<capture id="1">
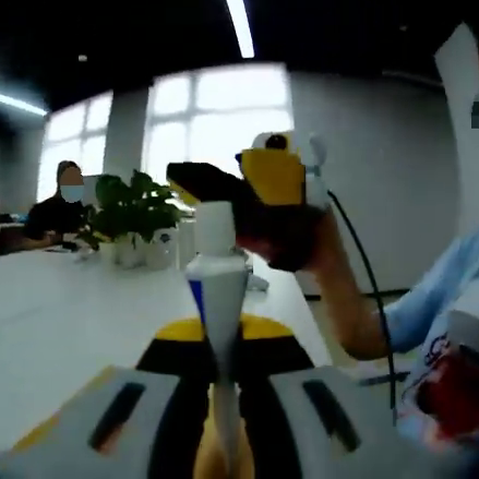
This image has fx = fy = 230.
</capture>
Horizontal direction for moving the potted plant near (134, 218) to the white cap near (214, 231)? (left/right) right
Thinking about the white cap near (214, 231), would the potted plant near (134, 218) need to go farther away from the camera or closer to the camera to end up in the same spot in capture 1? closer
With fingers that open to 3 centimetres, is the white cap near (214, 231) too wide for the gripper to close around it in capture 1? no
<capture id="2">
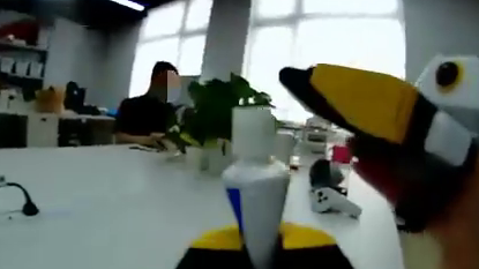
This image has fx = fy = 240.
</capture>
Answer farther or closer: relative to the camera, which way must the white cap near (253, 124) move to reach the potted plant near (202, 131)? farther
